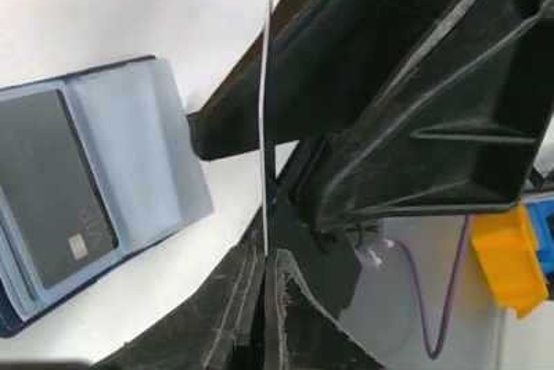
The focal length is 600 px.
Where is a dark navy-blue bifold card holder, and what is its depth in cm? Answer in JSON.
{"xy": [58, 162], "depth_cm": 28.9}
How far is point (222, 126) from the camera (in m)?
0.179
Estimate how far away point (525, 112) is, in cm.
18.2
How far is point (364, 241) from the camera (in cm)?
58.7
